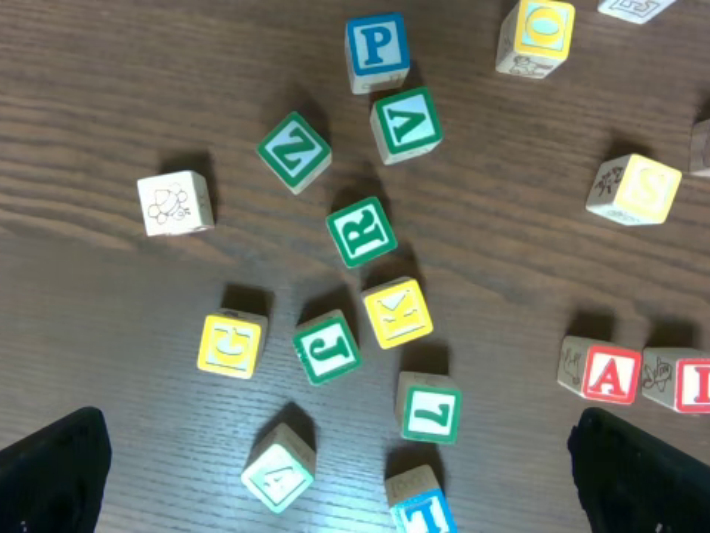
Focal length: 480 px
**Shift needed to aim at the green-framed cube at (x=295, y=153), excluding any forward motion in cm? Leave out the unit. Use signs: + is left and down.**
[+2.1, -1.5]

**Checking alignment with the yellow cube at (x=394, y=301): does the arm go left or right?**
right

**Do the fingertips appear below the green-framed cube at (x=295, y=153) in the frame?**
yes

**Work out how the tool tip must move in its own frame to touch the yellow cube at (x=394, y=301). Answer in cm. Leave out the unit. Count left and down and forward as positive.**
[-3.1, +5.7, +15.1]

